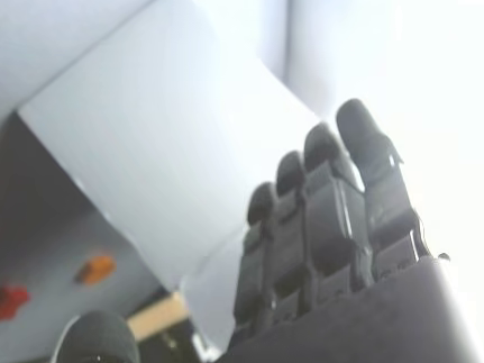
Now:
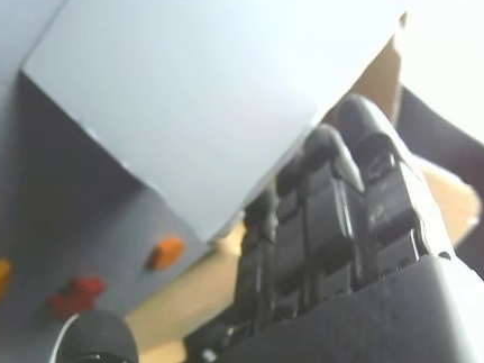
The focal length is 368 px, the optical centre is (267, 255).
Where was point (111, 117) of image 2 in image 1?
[99, 174]
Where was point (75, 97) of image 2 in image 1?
[67, 149]
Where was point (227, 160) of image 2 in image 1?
[194, 231]
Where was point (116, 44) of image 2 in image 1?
[112, 115]
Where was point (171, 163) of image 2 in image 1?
[147, 224]
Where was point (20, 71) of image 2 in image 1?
[15, 112]
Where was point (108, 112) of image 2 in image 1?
[96, 170]
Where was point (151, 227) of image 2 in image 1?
[88, 245]
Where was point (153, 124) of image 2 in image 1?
[136, 189]
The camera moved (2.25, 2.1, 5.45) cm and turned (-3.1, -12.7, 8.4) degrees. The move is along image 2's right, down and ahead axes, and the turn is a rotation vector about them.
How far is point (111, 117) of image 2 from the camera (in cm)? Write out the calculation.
Same point in image 1: (99, 174)
Lens distortion: small
Corrected for the turn = (99, 174) rotated by (3.1, 12.7, -8.4) degrees = (178, 178)
Disparity in x = 178 − 111 = 67 px
Pixels from centre = 178 − 267 = -89 px
Depth = (focal length × move right − pixels from centre × move ahead) ÷ disparity = (368 × 2.25 − (-89) × 5.45) ÷ 67 = (828 − (-485.05)) ÷ 67 = 1313.05 ÷ 67 = 19.6 cm
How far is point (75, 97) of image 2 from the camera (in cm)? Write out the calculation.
Same point in image 1: (67, 149)
Lens distortion: small
Corrected for the turn = (67, 149) rotated by (3.1, 12.7, -8.4) degrees = (147, 160)
Disparity in x = 147 − 75 = 72 px
Pixels from centre = 147 − 267 = -120 px
Depth = (focal length × move right − pixels from centre × move ahead) ÷ disparity = (368 × 2.25 − (-120) × 5.45) ÷ 72 = (828 − (-654)) ÷ 72 = 1482 ÷ 72 = 20.6 cm
